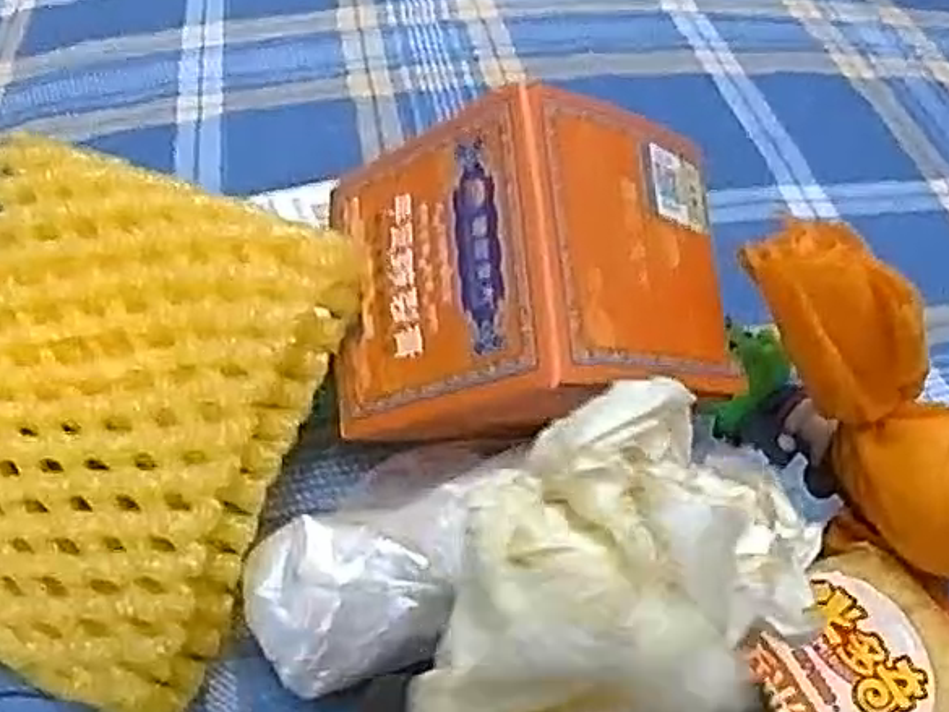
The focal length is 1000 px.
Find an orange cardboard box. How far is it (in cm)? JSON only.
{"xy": [531, 265], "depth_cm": 13.1}
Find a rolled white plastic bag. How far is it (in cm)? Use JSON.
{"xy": [352, 597], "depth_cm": 13.1}
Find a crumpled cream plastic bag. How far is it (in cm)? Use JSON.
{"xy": [612, 630], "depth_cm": 10.2}
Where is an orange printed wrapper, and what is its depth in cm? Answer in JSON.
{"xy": [880, 694], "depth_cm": 14.0}
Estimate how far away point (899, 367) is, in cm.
14.5
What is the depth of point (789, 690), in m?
0.139
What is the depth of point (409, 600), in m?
0.135
